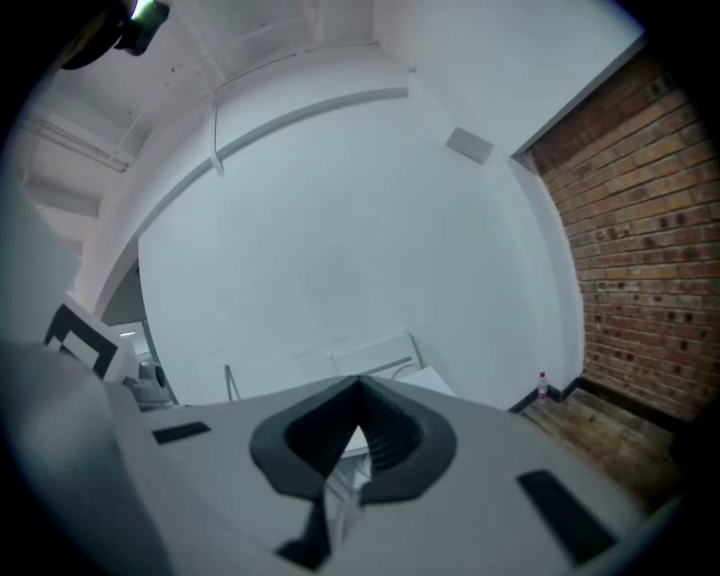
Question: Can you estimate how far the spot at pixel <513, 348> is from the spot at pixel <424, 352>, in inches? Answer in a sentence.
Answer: It comes to 18.9 inches.

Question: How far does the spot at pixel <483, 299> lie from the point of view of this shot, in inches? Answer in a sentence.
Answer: It's about 25.5 inches away.

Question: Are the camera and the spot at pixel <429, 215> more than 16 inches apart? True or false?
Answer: true

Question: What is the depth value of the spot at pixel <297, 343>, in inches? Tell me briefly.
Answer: Estimated at 26.5 inches.

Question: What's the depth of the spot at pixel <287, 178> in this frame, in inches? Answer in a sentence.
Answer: It's about 26.9 inches away.

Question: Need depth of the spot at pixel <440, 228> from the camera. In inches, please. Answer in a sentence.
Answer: The camera is 25.9 inches from the spot at pixel <440, 228>.

